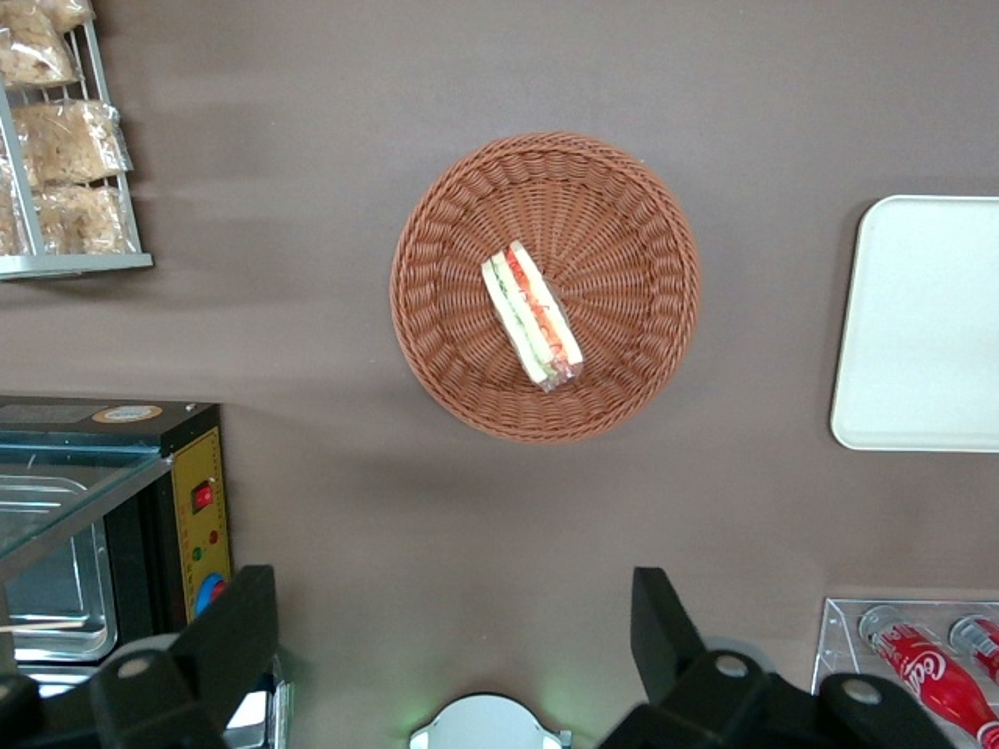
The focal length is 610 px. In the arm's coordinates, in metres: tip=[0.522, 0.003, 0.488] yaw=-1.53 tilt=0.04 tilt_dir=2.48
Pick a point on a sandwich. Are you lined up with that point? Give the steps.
Sandwich: pixel (531, 317)
Spot straight below the gripper: (501, 342)
Offset right in the image ≈ 0.028 m
Offset up in the image ≈ 0.033 m
Image right, in the arm's axes = (cos(yaw), sin(yaw)) = (cos(-1.53), sin(-1.53)) = (0.041, -0.999)
Image up, in the arm's axes = (-sin(yaw), cos(yaw)) = (0.999, 0.041)
Move = offset right · image right + offset up · image up = 0.028 · (0.041, -0.999) + 0.033 · (0.999, 0.041) = (0.034, -0.027) m
Target = tip + move = (0.522, 0.003) + (0.034, -0.027) = (0.556, -0.024) m
Length of the move = √(0.034² + (-0.027)²) = 0.043 m
Lined up (within 0.02 m)? 0.043 ≥ 0.02, so no
